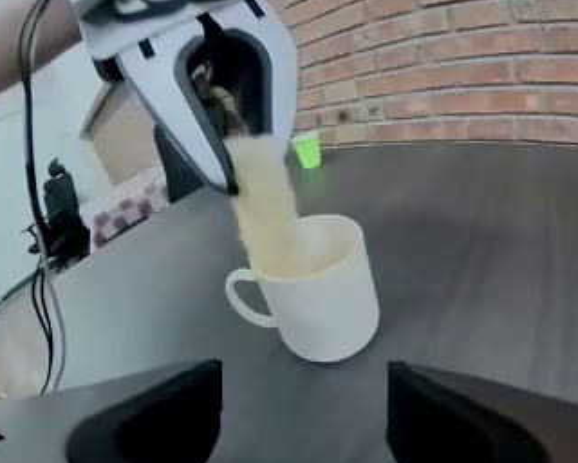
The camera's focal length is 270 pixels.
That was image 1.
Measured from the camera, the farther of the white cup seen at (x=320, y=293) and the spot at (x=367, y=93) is the spot at (x=367, y=93).
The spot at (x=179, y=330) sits 31 centimetres from the camera.
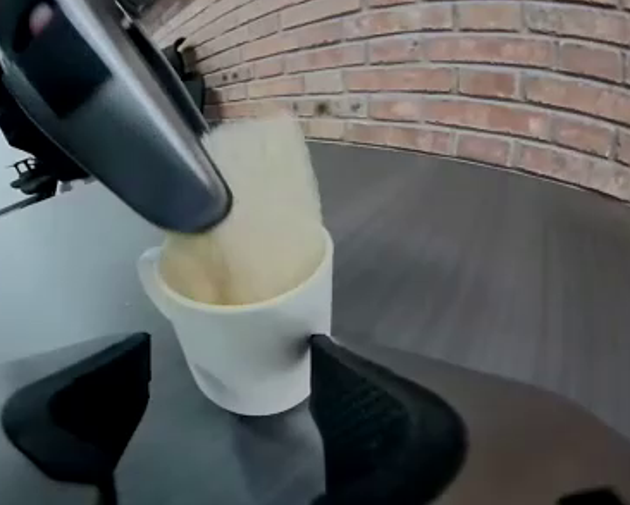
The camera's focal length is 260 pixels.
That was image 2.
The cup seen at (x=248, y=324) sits 12 centimetres from the camera.
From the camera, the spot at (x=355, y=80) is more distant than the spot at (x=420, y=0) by 17 centimetres.
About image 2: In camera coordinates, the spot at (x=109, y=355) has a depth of 5 centimetres.
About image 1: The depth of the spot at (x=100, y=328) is 36 centimetres.
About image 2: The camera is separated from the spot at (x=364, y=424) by 6 centimetres.
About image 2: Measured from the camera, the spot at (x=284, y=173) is 11 centimetres away.
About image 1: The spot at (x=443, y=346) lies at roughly 20 centimetres from the camera.
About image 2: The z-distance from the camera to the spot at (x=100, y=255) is 27 centimetres.
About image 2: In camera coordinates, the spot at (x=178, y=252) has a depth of 11 centimetres.
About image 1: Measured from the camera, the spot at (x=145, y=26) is 12 centimetres away.
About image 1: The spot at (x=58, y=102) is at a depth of 294 centimetres.
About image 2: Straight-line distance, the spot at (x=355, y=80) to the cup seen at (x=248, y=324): 62 centimetres.
